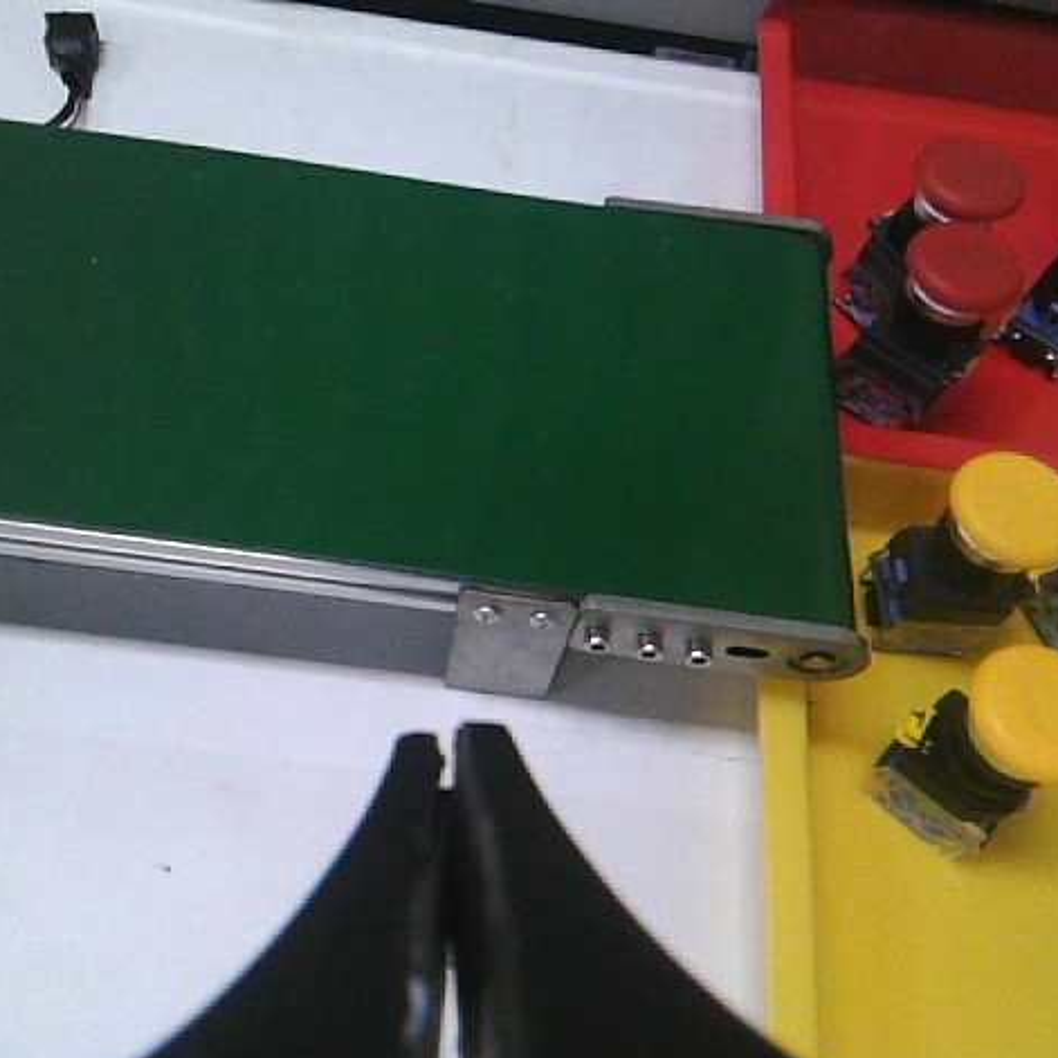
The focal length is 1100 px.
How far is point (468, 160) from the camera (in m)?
0.48
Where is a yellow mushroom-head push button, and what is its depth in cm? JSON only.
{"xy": [944, 582], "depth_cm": 33.9}
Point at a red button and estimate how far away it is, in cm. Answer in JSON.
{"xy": [969, 180], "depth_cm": 38.2}
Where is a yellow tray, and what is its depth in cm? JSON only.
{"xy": [1025, 955], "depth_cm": 32.6}
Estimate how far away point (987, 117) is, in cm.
51.9
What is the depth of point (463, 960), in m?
0.09
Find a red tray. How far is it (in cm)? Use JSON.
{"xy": [870, 79], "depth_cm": 52.0}
